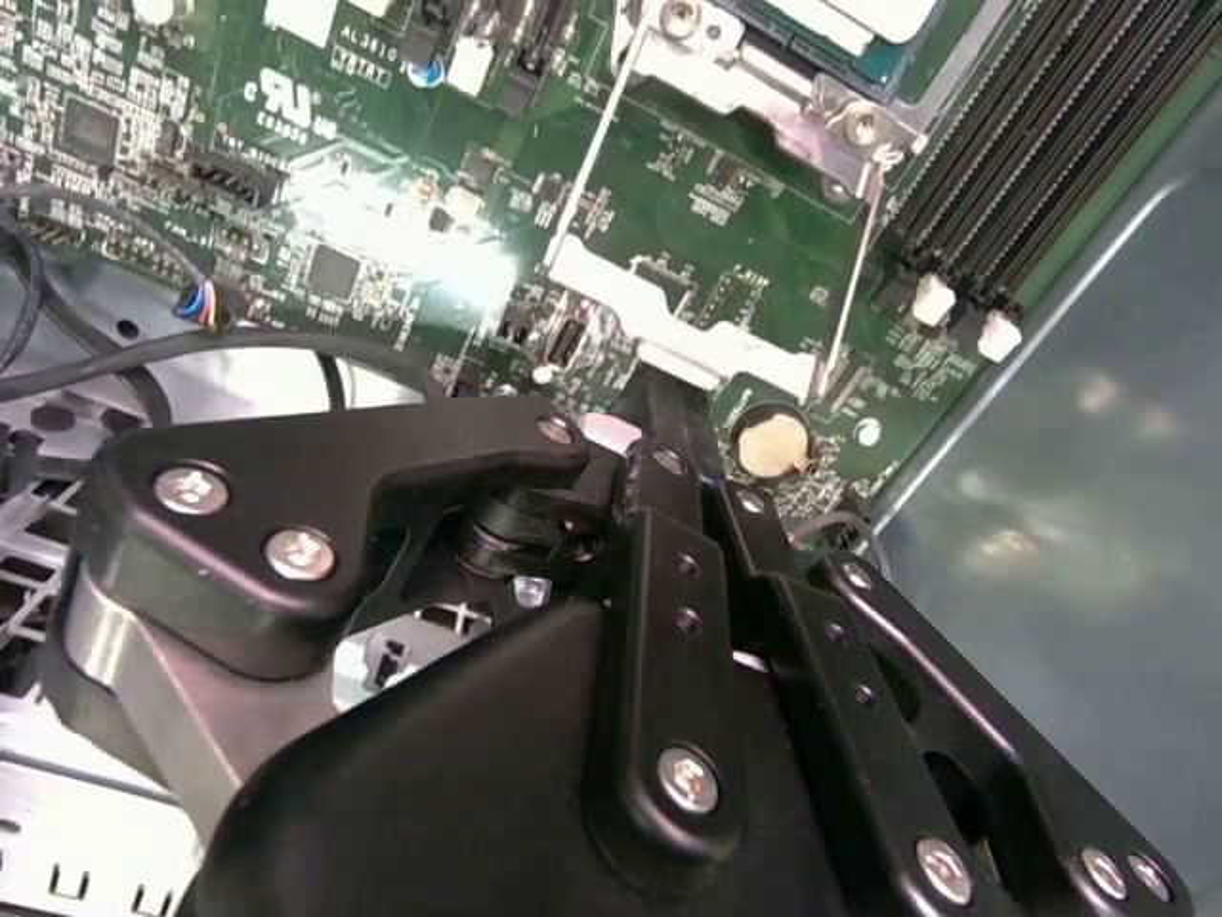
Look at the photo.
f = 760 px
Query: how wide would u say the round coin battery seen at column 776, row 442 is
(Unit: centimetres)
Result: It measures about 2.1 cm.
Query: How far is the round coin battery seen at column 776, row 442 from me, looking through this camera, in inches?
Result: The depth is 8.3 in.
